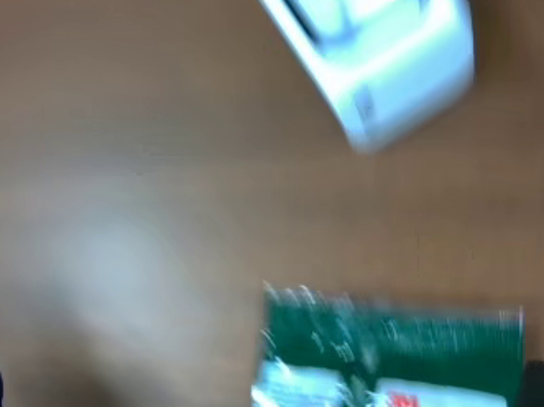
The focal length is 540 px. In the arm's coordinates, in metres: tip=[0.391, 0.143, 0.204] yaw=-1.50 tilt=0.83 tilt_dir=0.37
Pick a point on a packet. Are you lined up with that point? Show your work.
Packet: at (385, 389)
Where the gripper would land if lowered vertically: (379, 386)
Error right in the image ≈ 0.003 m
Error up in the image ≈ -0.002 m
Image right, in the arm's axes = (cos(yaw), sin(yaw)) = (cos(-1.50), sin(-1.50)) = (0.071, -0.997)
Image up, in the arm's axes = (-sin(yaw), cos(yaw)) = (0.997, 0.071)
Move = error right × image right + error up × image up = 0.003 × (0.071, -0.997) + (-0.002) × (0.997, 0.071) = (-0.002, -0.003) m
Goal = tip + move = (0.391, 0.143) + (-0.002, -0.003) = (0.389, 0.140) m
Length of the move = √((-0.002)² + (-0.003)²) = 0.004 m
Lined up (within 0.02 m)? 0.004 < 0.02, so yes
